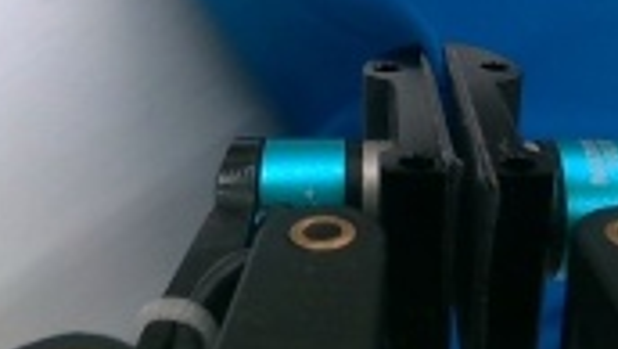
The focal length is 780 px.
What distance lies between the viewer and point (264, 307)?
6.5cm

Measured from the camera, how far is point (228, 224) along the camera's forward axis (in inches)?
3.43

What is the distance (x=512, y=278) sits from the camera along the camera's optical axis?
0.09 m

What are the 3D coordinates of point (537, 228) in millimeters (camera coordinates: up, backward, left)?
(-6, -83, -25)

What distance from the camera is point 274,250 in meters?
0.07

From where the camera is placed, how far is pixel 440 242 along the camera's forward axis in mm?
87

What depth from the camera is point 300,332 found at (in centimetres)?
6.2

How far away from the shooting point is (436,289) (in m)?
0.09

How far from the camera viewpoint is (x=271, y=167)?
9.1 centimetres

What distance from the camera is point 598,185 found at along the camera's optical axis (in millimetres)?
87
